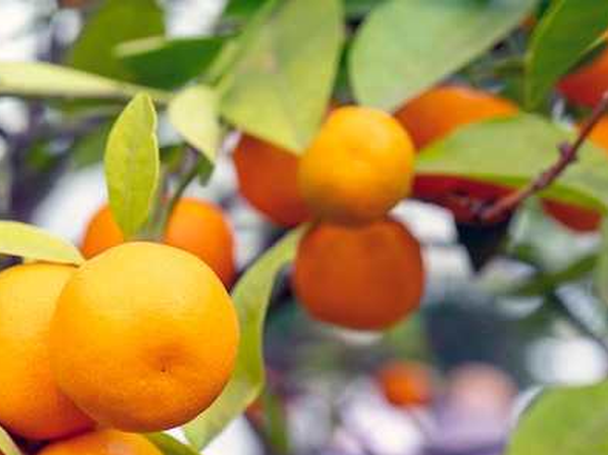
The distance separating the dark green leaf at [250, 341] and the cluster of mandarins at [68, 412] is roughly 6.5cm.
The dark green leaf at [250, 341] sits 47.3cm from the camera.
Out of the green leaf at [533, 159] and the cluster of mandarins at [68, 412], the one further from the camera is the green leaf.
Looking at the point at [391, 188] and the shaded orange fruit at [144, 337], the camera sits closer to the shaded orange fruit at [144, 337].
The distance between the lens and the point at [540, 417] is 62.6cm.
